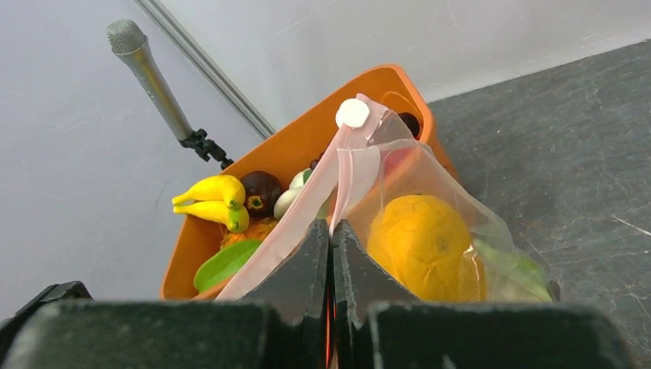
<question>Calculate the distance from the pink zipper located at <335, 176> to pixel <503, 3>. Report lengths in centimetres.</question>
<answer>roughly 54.6 centimetres</answer>
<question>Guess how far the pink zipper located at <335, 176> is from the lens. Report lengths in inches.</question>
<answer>Estimated at 7.8 inches.</answer>
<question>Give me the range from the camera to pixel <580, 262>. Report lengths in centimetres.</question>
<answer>Approximately 38.7 centimetres.</answer>
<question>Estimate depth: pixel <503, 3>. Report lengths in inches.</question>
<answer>The depth is 23.6 inches.</answer>
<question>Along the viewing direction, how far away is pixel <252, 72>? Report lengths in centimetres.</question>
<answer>About 95.0 centimetres from the camera.</answer>
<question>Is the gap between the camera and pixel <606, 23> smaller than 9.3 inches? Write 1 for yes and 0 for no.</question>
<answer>0</answer>
